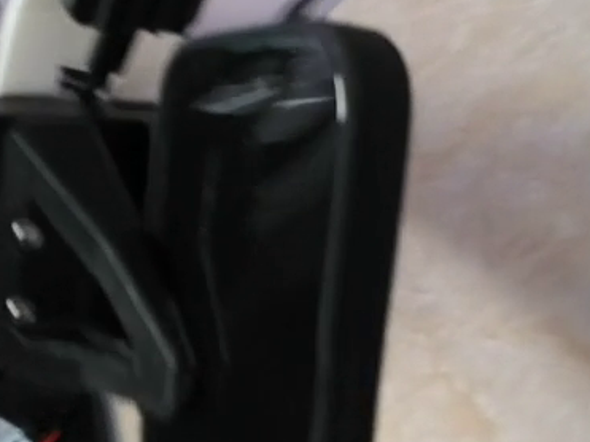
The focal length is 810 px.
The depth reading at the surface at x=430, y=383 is 36.5 centimeters.
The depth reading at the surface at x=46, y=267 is 19.1 centimeters.
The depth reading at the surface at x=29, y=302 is 19.2 centimeters.
